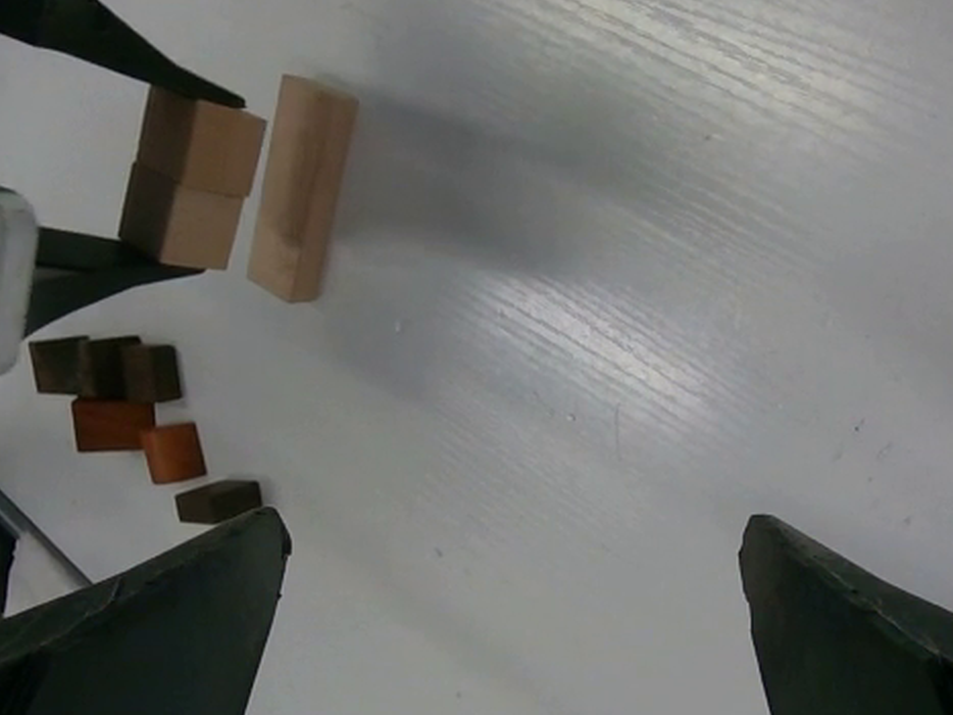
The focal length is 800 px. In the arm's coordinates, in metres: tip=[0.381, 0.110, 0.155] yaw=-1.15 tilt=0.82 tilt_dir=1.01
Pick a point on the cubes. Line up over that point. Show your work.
Cubes: pixel (192, 176)
Going straight down, the gripper lands at: (746, 402)
Gap right in the image ~ -0.178 m
Gap up in the image ~ 0.077 m
Image right, in the arm's axes = (cos(yaw), sin(yaw)) = (cos(-1.15), sin(-1.15)) = (0.408, -0.913)
Image up, in the arm's axes = (-sin(yaw), cos(yaw)) = (0.913, 0.408)
Move = gap right * image right + gap up * image up = -0.178 * (0.408, -0.913) + 0.077 * (0.913, 0.408) = (-0.002, 0.194) m
New position = tip + move = (0.381, 0.110) + (-0.002, 0.194) = (0.379, 0.304) m
Distance to move = sqrt((-0.002)**2 + 0.194**2) = 0.194 m
Lined up to begin with (within 0.02 m)? 0.194 >= 0.02, so no
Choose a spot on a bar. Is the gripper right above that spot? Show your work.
Bar: pixel (307, 184)
Going straight down, the gripper lands at: (746, 402)
Gap right in the image ~ -0.181 m
Gap up in the image ~ 0.077 m
Image right, in the arm's axes = (cos(yaw), sin(yaw)) = (cos(-1.15), sin(-1.15)) = (0.408, -0.913)
Image up, in the arm's axes = (-sin(yaw), cos(yaw)) = (0.913, 0.408)
Move = gap right * image right + gap up * image up = -0.181 * (0.408, -0.913) + 0.077 * (0.913, 0.408) = (-0.004, 0.197) m
New position = tip + move = (0.381, 0.110) + (-0.004, 0.197) = (0.377, 0.307) m
Distance to move = sqrt((-0.004)**2 + 0.197**2) = 0.197 m
Lined up (within 0.02 m)? 0.197 >= 0.02, so no
